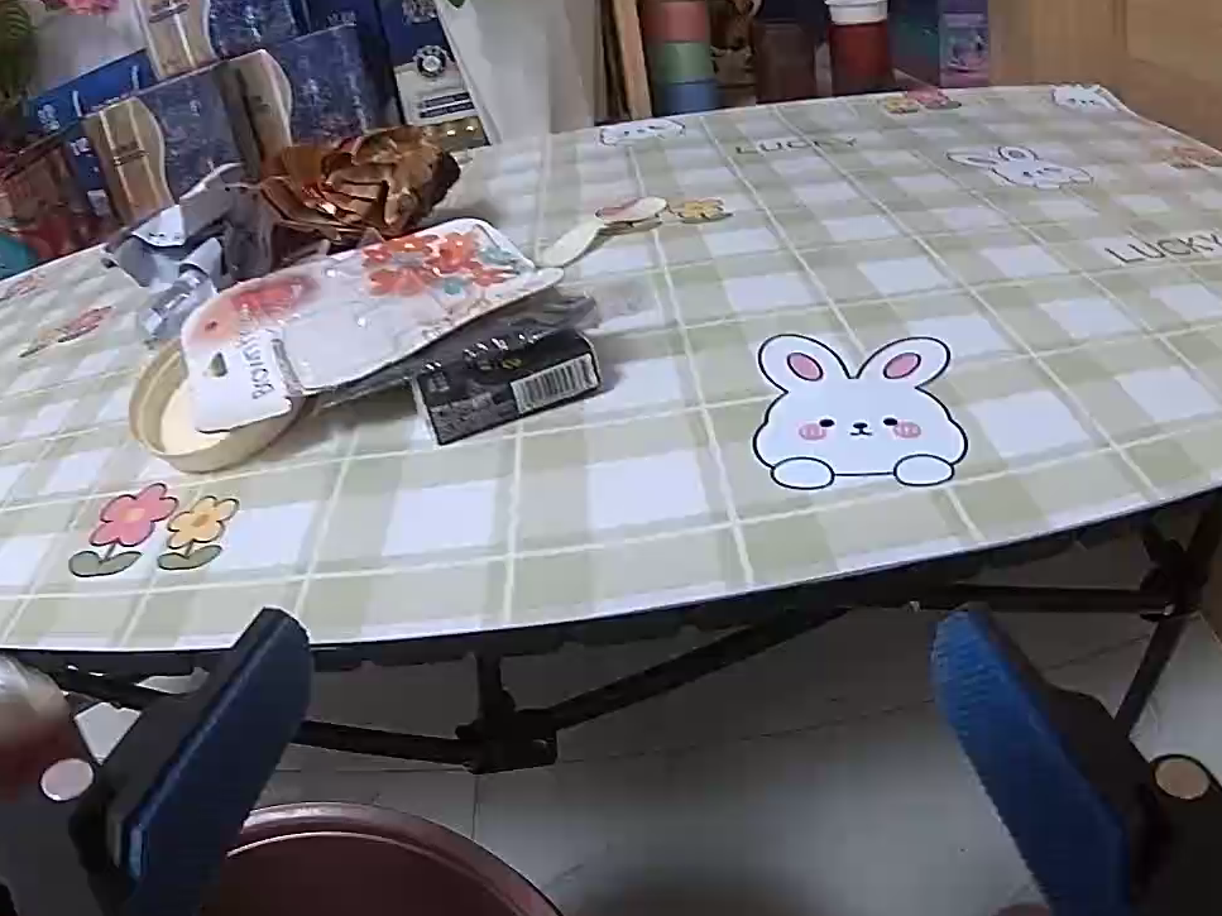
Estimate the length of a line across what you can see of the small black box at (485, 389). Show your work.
True size ≈ 6.5 cm
Endpoints: (423, 412), (593, 350)
Apparent size = √((593 − 423)² + (412 − 350)²) = 181 px
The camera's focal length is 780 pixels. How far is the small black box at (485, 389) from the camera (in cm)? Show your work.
Depth = focal length × true size ÷ apparent size = 780 × 6.5 ÷ 181 = 28.0 cm
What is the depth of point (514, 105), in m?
0.717
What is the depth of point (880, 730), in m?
0.657
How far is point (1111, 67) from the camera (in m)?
0.662
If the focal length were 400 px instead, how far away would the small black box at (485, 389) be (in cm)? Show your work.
Depth = focal length × true size ÷ apparent size = 400 × 6.5 ÷ 181 = 14.4 cm
